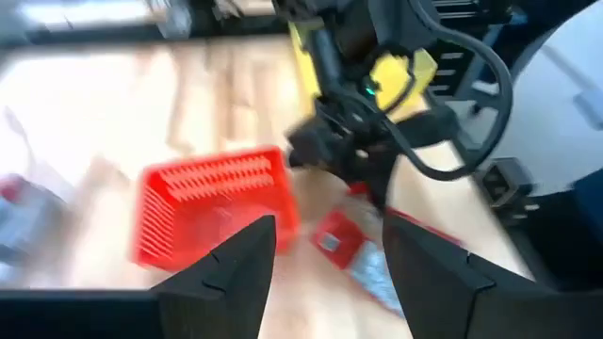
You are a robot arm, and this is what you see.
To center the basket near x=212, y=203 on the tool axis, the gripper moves 12.1 cm left and 10.5 cm down.
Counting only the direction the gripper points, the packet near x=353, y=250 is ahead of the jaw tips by 17.0 cm.
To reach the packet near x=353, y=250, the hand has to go right.
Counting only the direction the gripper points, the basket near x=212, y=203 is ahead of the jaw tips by 23.4 cm.
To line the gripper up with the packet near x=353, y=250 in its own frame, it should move 4.0 cm right and 12.6 cm down.
